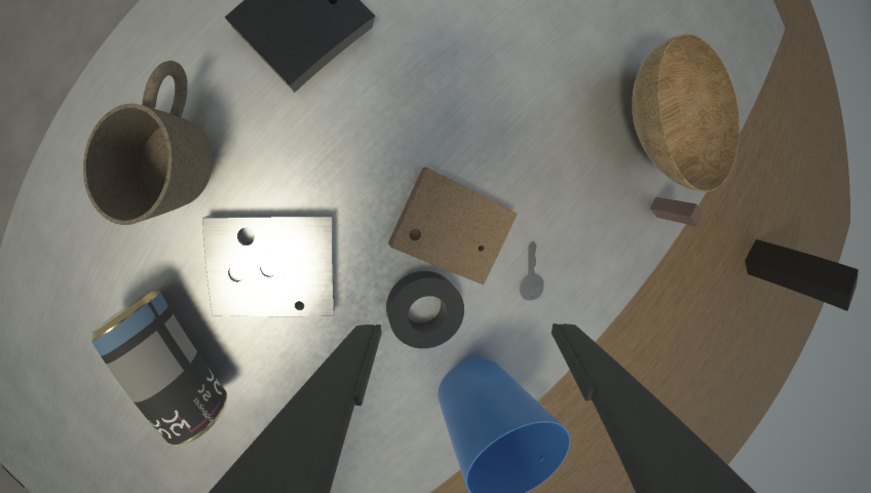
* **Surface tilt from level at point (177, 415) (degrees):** 23
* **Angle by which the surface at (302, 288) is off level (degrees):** 0
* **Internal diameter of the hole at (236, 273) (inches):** 0.5
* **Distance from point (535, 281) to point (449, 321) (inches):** 3.6
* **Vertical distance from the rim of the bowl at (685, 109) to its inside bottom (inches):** 2.5
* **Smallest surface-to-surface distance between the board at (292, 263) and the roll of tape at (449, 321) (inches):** 1.7
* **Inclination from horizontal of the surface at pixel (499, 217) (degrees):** 0
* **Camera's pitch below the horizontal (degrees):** 70
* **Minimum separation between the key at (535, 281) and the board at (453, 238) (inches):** 1.2
